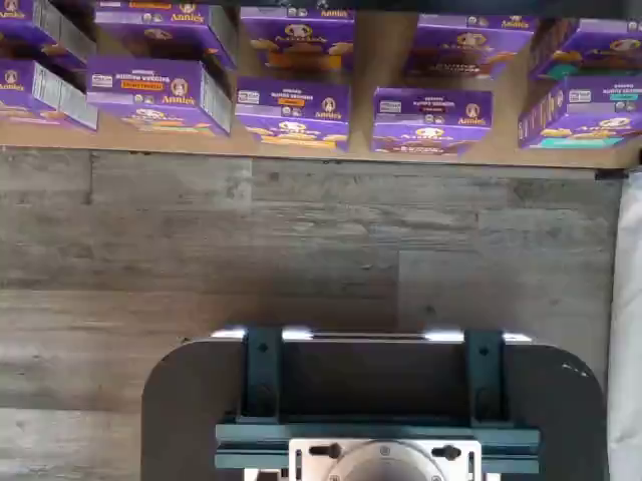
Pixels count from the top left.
1. Is it the dark teal-bracketed mount at 376,430 or the purple boxes at 291,112 that's closer to the camera? Answer in JSON.
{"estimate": "dark teal-bracketed mount"}
2. Give me the depth of pixel 124,170. Report lengths in cm. Answer in JSON.
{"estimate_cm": 104.6}
3. I'd like the distance from the camera to pixel 52,254. Report lengths in cm. Answer in JSON.
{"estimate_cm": 105.4}
4. How far is the dark teal-bracketed mount at 376,430 away from pixel 205,190? Report lengths in cm. Answer in JSON.
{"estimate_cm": 57.7}
5. How far is it from pixel 97,134 over to the purple boxes at 291,112? Report lengths in cm. Answer in JSON.
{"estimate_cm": 39.6}
